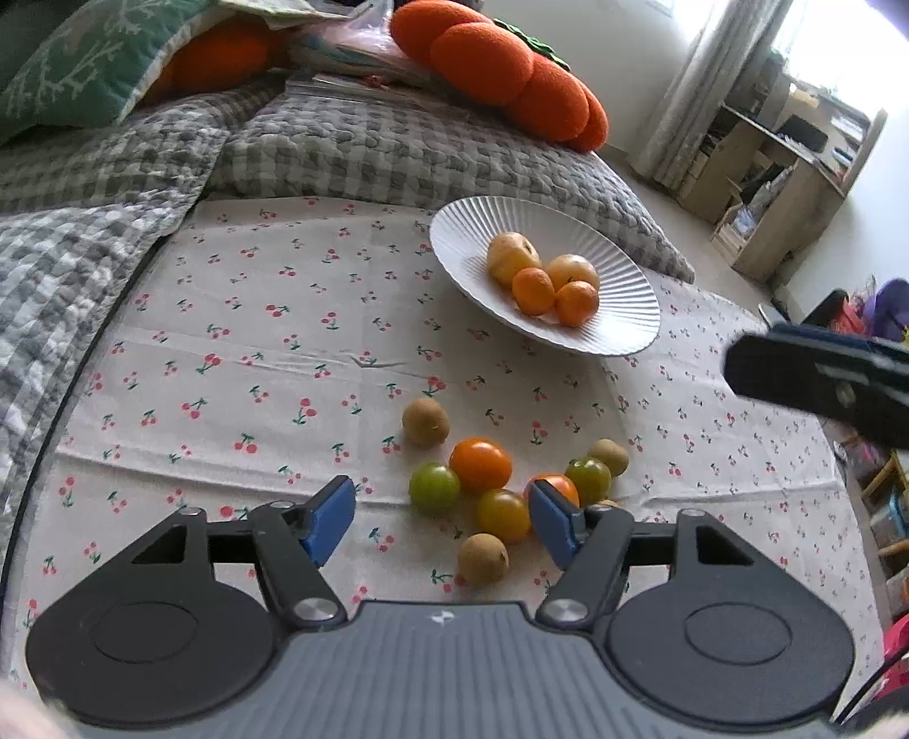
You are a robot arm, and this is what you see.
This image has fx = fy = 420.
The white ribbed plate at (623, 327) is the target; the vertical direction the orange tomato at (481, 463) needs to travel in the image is up.
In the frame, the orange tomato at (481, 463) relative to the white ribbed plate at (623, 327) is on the left.
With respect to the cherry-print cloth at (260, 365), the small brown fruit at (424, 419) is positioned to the right in the frame.
